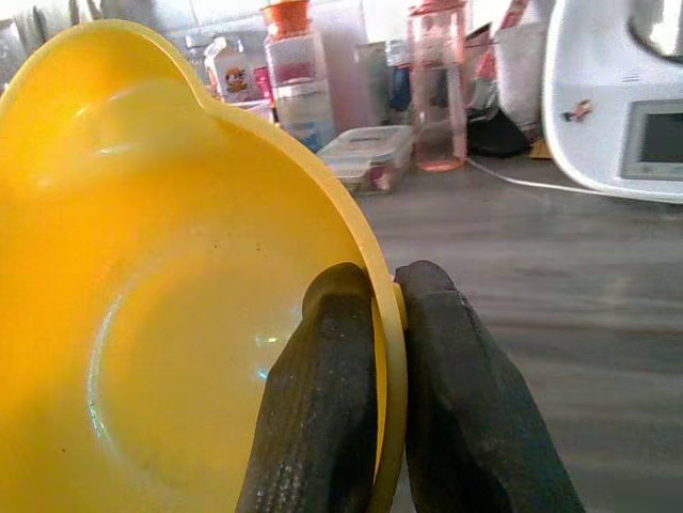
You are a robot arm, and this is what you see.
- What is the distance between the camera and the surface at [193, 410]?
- 13.1 centimetres.
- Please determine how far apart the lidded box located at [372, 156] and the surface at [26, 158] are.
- 43.5 centimetres.
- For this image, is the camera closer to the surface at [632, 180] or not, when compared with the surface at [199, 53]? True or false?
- True.
